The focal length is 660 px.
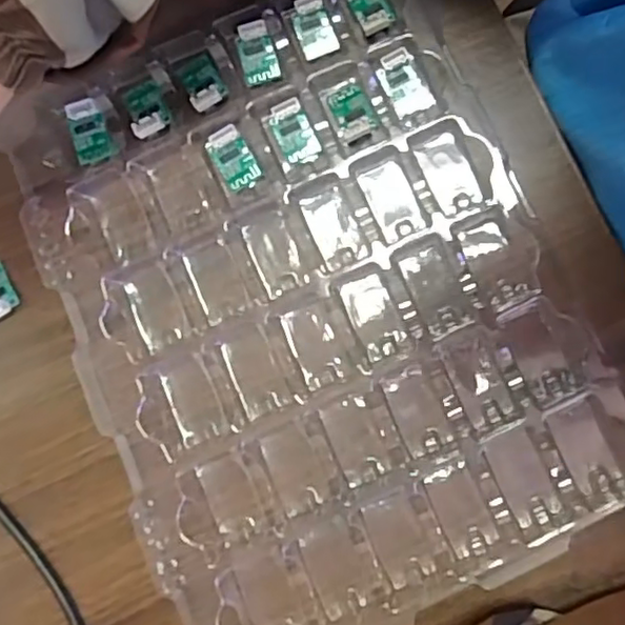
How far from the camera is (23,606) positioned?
32.8 centimetres

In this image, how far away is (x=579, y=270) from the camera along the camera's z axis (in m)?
0.293

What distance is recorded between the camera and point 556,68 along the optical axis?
0.282m

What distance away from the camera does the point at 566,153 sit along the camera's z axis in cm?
29.0

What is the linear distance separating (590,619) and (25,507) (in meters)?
0.246

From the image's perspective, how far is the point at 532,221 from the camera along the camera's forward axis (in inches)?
11.56

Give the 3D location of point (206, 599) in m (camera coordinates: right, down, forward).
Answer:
(-0.042, 0.119, 0.319)

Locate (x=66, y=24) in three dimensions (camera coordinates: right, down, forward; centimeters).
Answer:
(-8.2, -9.9, 22.3)

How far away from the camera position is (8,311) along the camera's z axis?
1.073 ft

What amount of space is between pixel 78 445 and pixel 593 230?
25.5 centimetres

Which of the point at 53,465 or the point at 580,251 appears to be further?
the point at 53,465

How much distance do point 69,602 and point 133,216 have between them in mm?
170

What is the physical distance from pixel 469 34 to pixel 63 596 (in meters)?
0.315

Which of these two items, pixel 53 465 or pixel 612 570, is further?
pixel 53 465

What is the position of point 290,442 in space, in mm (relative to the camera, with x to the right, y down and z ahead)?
(-7, 54, 311)

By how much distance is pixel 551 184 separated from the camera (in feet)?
0.957

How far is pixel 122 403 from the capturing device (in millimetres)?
324

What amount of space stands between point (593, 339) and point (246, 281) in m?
0.161

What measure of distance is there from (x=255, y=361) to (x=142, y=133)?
4.69 inches

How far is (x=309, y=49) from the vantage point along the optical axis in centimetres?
30.9
